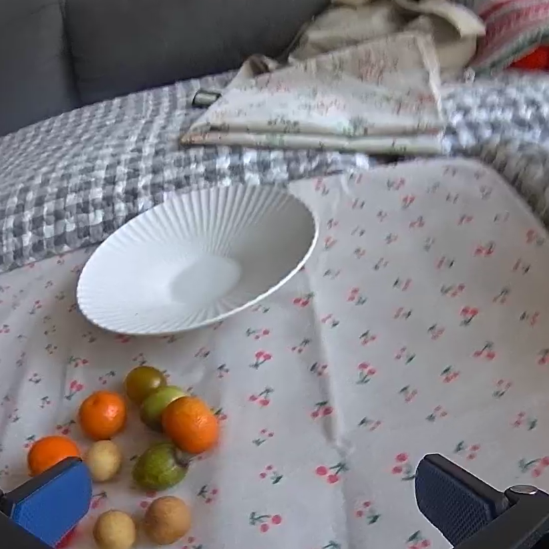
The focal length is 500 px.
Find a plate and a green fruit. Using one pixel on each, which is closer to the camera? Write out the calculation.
Plate: pixel (121, 293), depth ≈ 42.9 cm
Green fruit: pixel (159, 465), depth ≈ 28.9 cm
Comparison: 28.9 < 42.9
Closer: green fruit
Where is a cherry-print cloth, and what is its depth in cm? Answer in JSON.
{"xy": [421, 346], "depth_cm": 33.1}
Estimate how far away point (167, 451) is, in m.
0.293
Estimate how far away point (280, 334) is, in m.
0.380
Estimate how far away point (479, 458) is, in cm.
25.6
